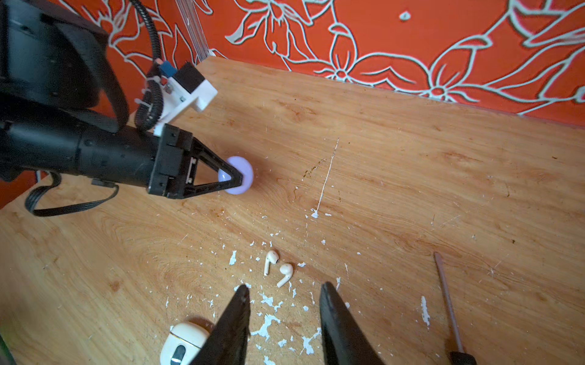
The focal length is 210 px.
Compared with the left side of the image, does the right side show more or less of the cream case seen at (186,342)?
Less.
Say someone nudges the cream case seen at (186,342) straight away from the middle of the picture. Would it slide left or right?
Left.
